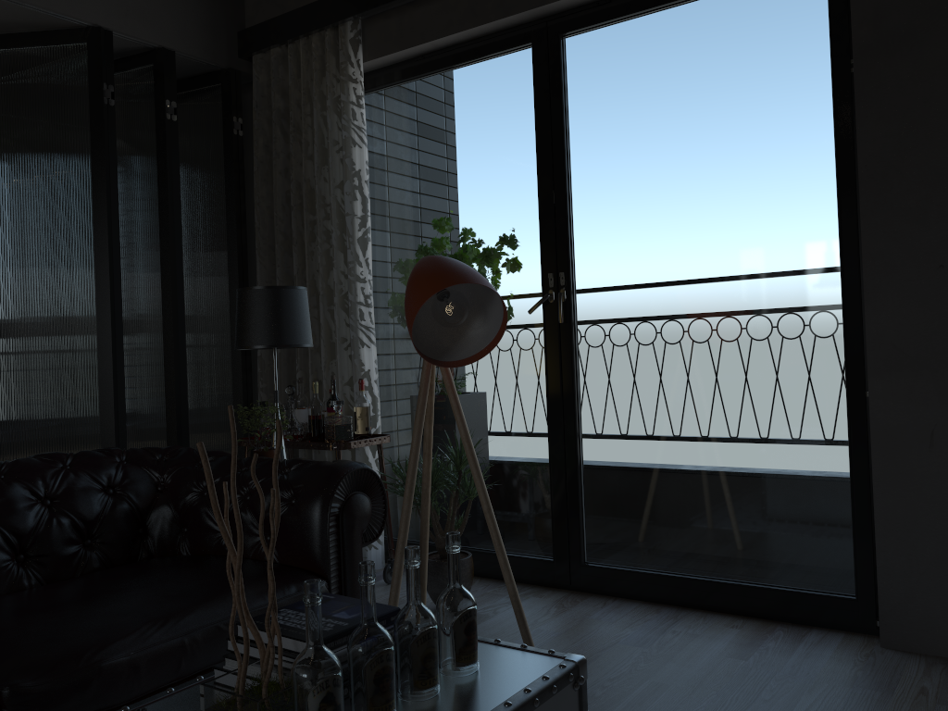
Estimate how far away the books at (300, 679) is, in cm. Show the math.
Edge pixels: (202, 684), (396, 684)
True size ~ 40.9 cm
Size in pixels = 396 - 202 = 194 px
Focal length ~ 820 px
Depth = focal length * true size / size in pixels = 820 * 40.9 / 194 = 172.9 cm
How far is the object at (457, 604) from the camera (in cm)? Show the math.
Edge pixels: (452, 532), (459, 677)
True size ~ 30.4 cm
Size in pixels = sqrt((459 - 452)**2 + (677 - 532)**2) = 145 px
Depth = focal length * true size / size in pixels = 820 * 30.4 / 145 = 171.9 cm
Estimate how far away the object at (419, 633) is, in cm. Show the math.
Edge pixels: (411, 546), (420, 701)
True size ~ 30.4 cm
Size in pixels = sqrt((420 - 411)**2 + (701 - 546)**2) = 155 px
Depth = focal length * true size / size in pixels = 820 * 30.4 / 155 = 160.8 cm
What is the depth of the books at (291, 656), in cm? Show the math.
Edge pixels: (215, 668), (348, 666)
True size ~ 28.2 cm
Size in pixels = sqrt((348 - 215)**2 + (668 - 666)**2) = 133 px
Depth = focal length * true size / size in pixels = 820 * 28.2 / 133 = 173.9 cm
